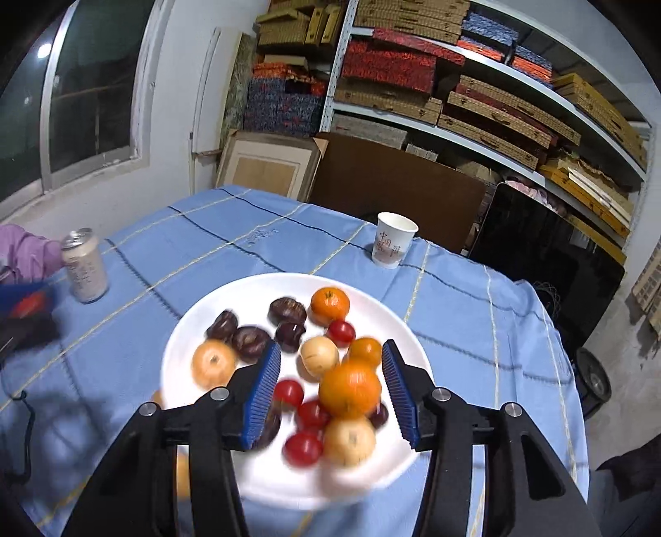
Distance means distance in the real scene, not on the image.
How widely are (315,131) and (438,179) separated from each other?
0.719 m

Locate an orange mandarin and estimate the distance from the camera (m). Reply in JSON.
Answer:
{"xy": [350, 388], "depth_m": 0.166}

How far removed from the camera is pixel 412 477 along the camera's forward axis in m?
0.170

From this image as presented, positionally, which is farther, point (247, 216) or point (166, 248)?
point (247, 216)

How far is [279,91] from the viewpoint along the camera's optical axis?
118.9 centimetres

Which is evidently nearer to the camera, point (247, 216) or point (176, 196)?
point (247, 216)

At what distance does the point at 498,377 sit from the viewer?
0.912ft

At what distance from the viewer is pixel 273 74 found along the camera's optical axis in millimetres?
1143

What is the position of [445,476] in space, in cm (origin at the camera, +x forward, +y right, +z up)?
(4.2, 2.7, -4.6)

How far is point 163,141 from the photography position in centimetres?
97.7

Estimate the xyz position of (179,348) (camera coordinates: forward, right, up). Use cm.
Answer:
(19.9, -14.1, -6.1)

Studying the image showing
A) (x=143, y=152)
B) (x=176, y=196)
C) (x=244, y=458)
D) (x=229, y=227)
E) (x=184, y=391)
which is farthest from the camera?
(x=176, y=196)

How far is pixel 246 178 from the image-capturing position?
1.315 meters

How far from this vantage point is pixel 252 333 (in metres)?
0.236

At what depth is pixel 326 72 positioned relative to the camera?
1388mm

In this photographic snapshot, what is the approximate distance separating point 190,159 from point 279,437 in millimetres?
1539

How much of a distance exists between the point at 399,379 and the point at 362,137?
1318 millimetres

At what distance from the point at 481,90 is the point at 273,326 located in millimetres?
1353
